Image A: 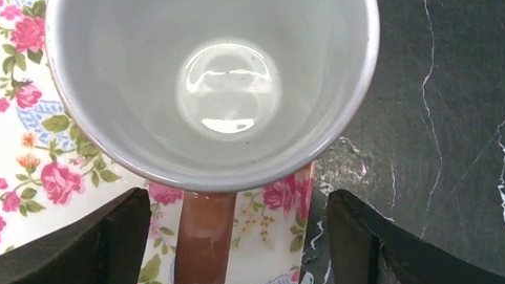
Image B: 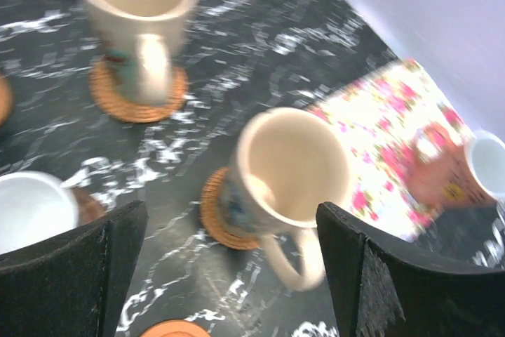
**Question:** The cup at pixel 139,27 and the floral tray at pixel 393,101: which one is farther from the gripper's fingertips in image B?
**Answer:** floral tray

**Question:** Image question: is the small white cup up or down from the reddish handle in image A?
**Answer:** up

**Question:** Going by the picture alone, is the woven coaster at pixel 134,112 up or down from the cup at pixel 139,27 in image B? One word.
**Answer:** down

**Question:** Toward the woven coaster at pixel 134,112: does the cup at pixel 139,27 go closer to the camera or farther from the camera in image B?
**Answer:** farther

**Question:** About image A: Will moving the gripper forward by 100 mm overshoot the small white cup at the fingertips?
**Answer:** yes

